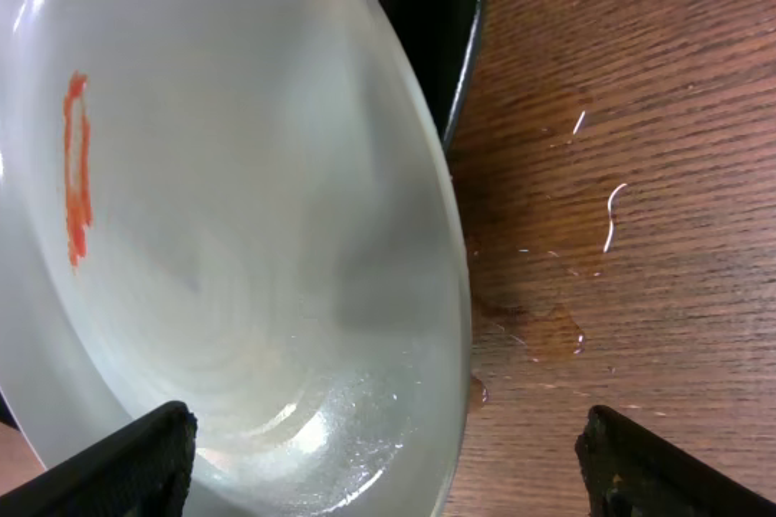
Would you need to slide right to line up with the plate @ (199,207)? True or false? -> false
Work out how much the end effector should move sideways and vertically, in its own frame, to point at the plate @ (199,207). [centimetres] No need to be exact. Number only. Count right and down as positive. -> [-5, -3]
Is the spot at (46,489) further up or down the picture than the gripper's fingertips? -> down
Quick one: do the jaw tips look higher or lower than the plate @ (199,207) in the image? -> lower
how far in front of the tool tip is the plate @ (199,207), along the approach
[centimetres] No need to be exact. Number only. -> 5
